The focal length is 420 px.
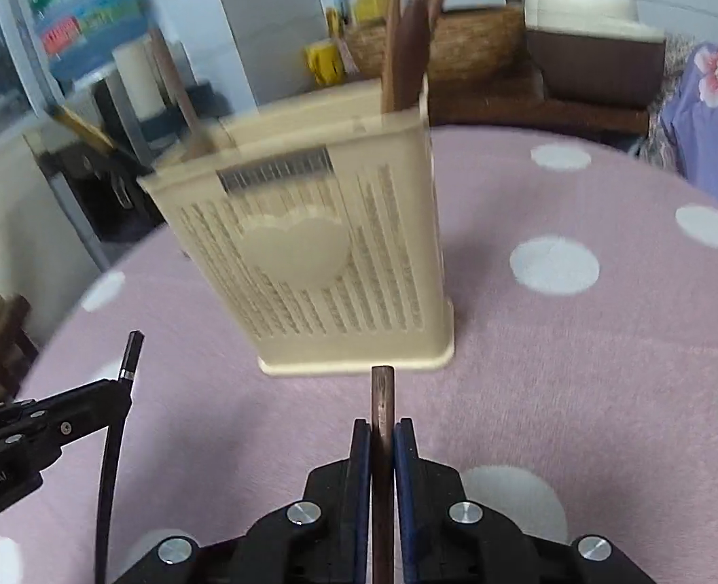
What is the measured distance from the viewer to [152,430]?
0.268 meters

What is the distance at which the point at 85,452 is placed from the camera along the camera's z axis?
266 millimetres

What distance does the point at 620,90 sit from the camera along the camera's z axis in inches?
19.38

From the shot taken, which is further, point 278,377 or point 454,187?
point 454,187

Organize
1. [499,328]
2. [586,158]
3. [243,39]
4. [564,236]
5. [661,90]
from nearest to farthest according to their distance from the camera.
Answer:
[499,328] → [564,236] → [586,158] → [661,90] → [243,39]

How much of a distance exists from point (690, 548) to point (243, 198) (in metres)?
0.274

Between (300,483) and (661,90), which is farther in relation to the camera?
(661,90)

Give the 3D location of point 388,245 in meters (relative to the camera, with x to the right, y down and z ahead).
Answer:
(0.013, -0.022, 0.193)

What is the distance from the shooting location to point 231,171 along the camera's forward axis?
0.175 metres

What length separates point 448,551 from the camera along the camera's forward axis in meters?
0.065

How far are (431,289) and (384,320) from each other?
3.4 centimetres

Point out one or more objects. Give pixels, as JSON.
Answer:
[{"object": "brown wooden chopstick", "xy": [382, 398]}]

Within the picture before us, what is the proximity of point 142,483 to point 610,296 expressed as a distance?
0.350m

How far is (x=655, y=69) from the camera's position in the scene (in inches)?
17.65

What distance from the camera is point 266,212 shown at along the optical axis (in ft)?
0.620

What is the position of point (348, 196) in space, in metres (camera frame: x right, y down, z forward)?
(-0.005, -0.042, 0.178)

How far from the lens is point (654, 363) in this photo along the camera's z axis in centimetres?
20.8

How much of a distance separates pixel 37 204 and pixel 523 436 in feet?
3.845
